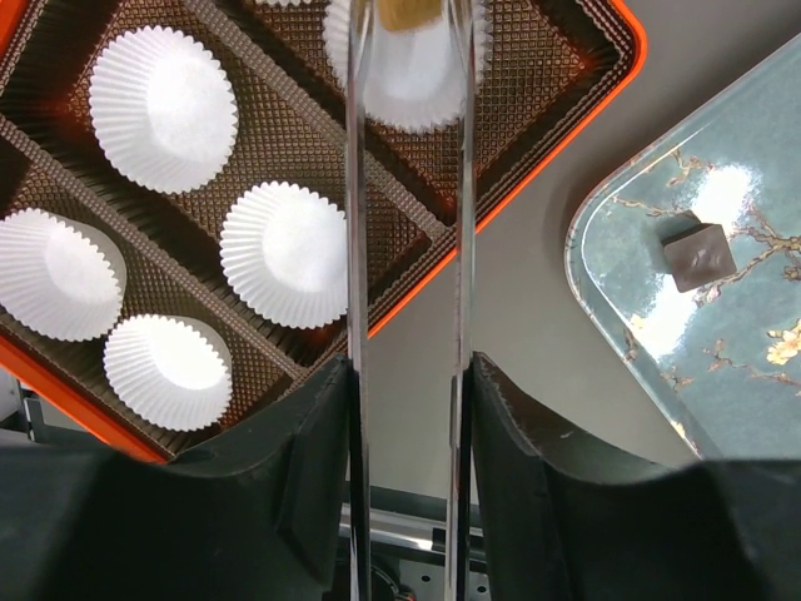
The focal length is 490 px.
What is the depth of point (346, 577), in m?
0.332
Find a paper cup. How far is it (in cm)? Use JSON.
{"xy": [163, 103], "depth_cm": 24.1}
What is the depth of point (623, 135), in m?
0.235
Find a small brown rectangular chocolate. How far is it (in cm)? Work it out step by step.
Position in the image: (698, 257)
Endpoints: (689, 231), (709, 282)
Size in the image = √((709 − 689)² + (282 − 231)²) = 55 px
Actual size ≈ 2.7 cm
Distance from the camera = focal length × actual size ÷ size in the image = 490 × 2.7 ÷ 55 = 24.1 cm
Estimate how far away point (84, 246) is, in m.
0.269
